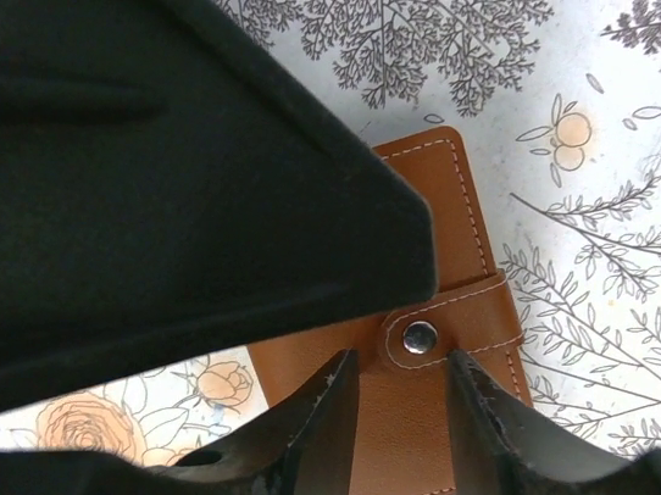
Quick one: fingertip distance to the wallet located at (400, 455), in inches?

1.2 in

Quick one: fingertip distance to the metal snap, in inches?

0.4 in

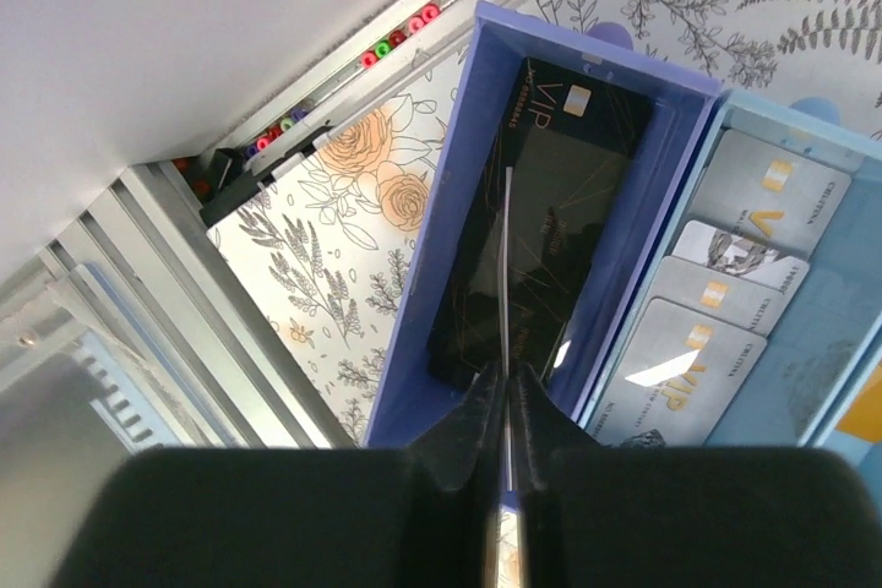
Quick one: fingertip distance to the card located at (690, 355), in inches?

4.5 in

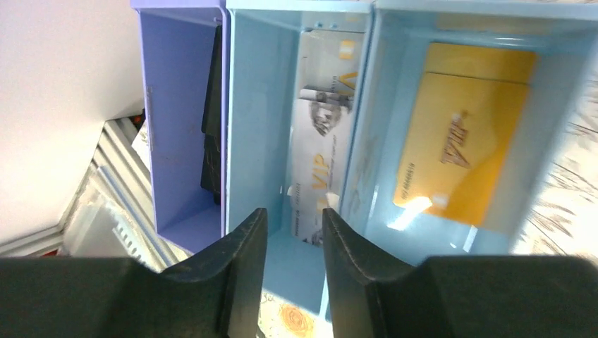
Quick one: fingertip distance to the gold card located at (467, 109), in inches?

4.5 in

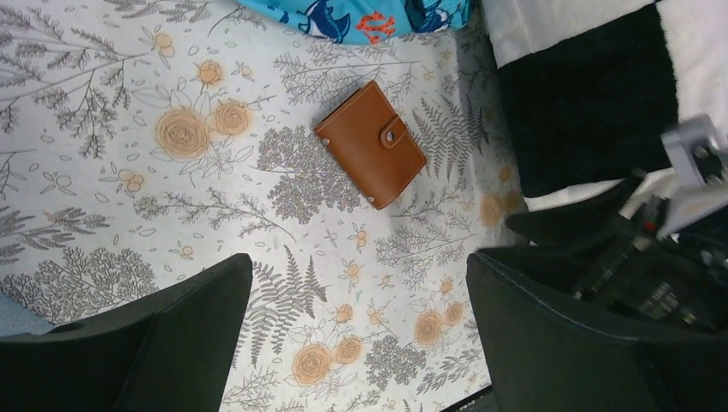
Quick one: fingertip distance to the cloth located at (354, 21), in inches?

11.2 in

